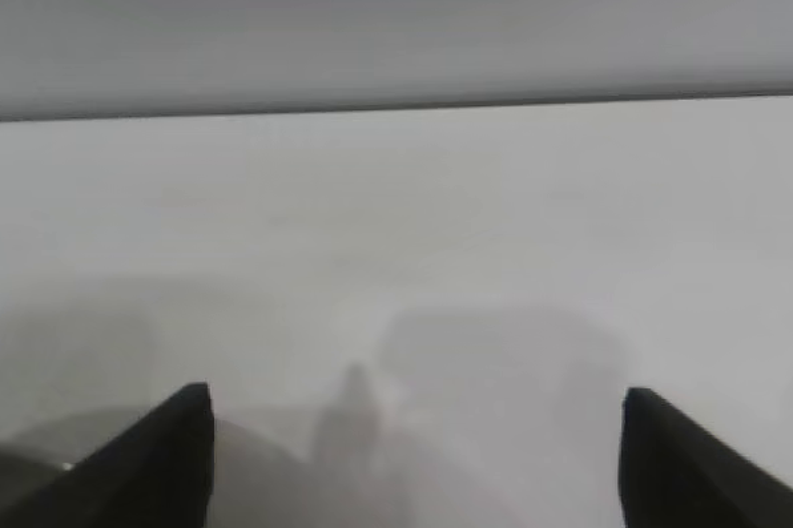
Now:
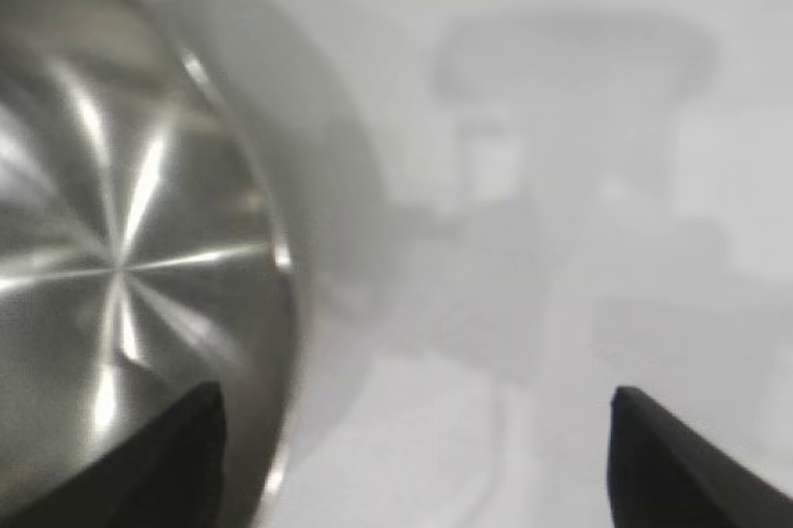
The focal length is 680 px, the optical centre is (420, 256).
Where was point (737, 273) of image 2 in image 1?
hidden
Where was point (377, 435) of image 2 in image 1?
out of view
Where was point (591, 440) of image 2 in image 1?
out of view
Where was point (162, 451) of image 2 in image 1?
on the gripper
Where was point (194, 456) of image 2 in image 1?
on the gripper
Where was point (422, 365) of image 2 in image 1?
out of view
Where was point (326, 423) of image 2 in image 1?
out of view
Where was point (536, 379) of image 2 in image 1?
out of view
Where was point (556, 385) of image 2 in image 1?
out of view
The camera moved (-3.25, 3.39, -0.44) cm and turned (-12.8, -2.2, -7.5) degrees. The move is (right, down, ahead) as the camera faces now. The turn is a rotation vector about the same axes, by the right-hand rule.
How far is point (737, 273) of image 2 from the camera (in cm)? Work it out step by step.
In image 1: hidden, so can't triangulate
Estimated depth ≈ 28.5 cm
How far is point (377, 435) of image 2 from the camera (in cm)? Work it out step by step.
In image 1: out of view, so can't triangulate
Estimated depth ≈ 31.4 cm
